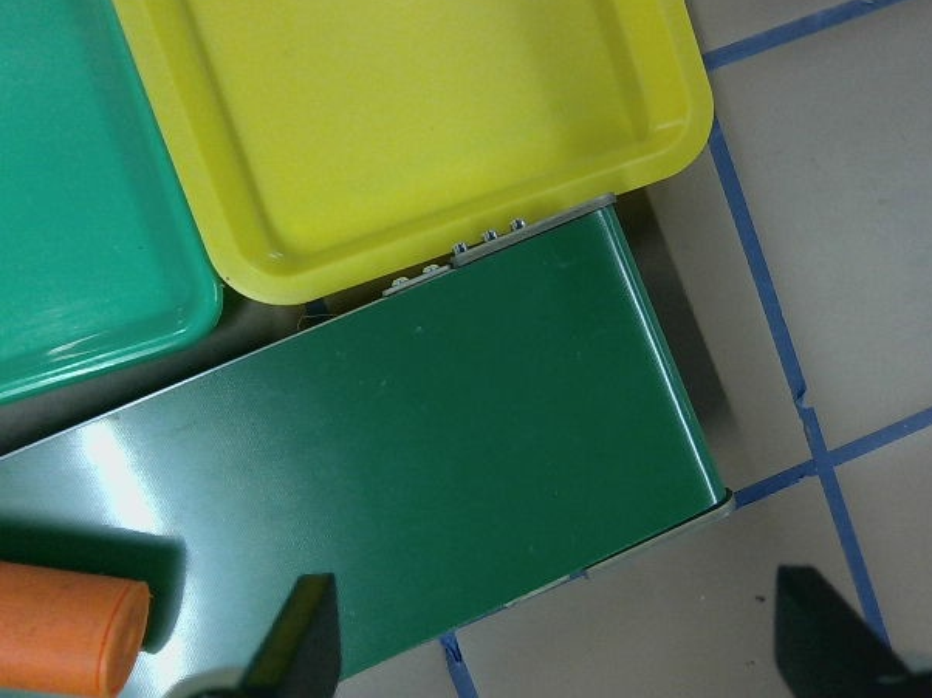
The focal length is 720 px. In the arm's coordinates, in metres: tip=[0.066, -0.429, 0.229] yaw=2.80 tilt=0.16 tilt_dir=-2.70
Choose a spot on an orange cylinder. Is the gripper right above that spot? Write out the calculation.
Orange cylinder: pixel (70, 627)
Where the gripper would land: (484, 456)
Offset right in the image ≈ -0.171 m
Offset up in the image ≈ -0.061 m
Image right, in the arm's axes = (cos(yaw), sin(yaw)) = (cos(2.80), sin(2.80)) = (-0.942, 0.335)
Image up, in the arm's axes = (-sin(yaw), cos(yaw)) = (-0.335, -0.942)
Move = offset right · image right + offset up · image up = -0.171 · (-0.942, 0.335) + (-0.061) · (-0.335, -0.942) = (0.182, 0.000) m
Target = tip + move = (0.066, -0.429) + (0.182, 0.000) = (0.248, -0.429) m
Length of the move = √(0.182² + 0.000²) = 0.182 m
Lined up (within 0.02 m)? 0.182 ≥ 0.02, so no
